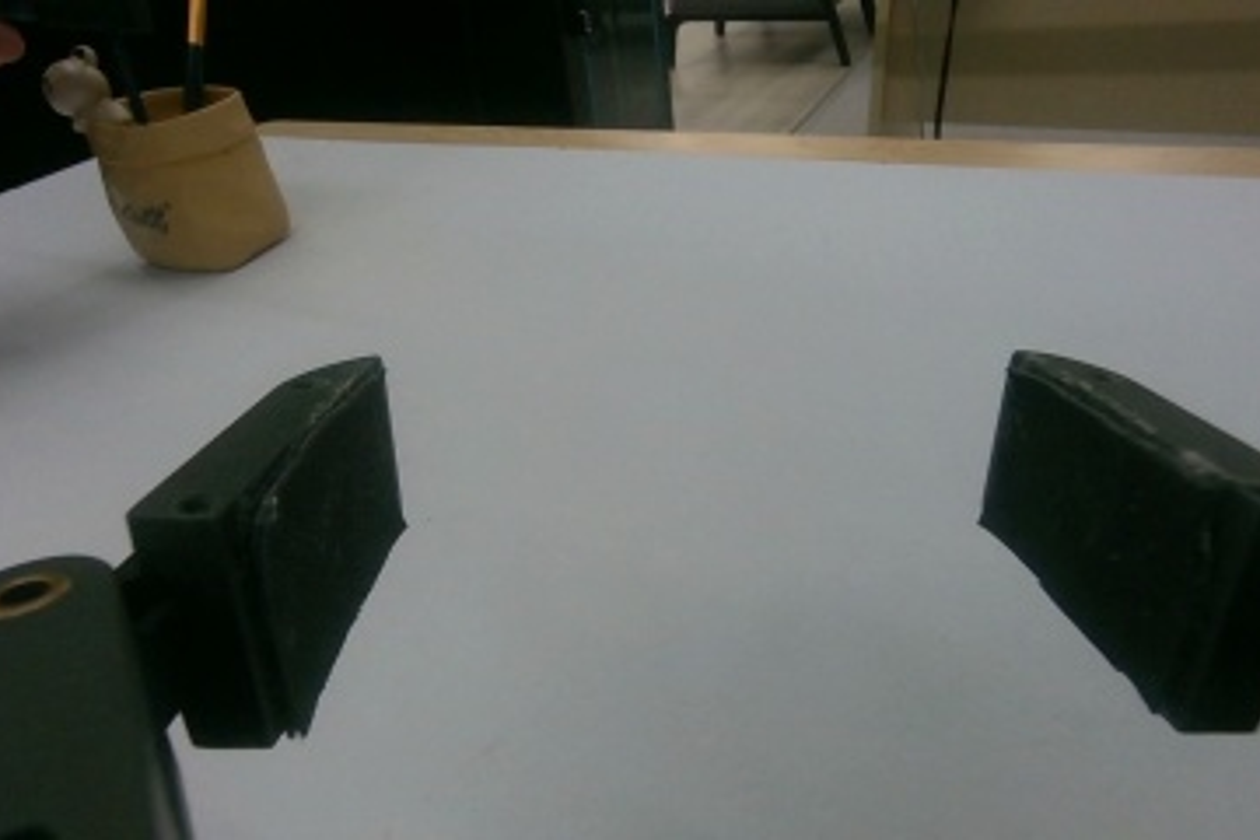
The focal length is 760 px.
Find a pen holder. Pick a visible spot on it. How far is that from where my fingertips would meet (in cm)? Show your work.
Where the fingertips would meet: pixel (699, 464), depth ≈ 11.2 cm
Pen holder: pixel (201, 211), depth ≈ 37.6 cm
Ahead = object depth - fingertip depth = 37.6 - 11.2 = 26.4 cm
Right of the fingertips ≈ -22.6 cm
Down from the fingertips ≈ -11.0 cm
Distance = sqrt(ahead^2 + right^2 + down^2) = sqrt(26.4^2 + (-22.6)^2 + (-11.0)^2) = 36.5 cm
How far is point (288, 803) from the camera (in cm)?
16.5
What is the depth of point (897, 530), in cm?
20.5
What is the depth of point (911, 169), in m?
0.402
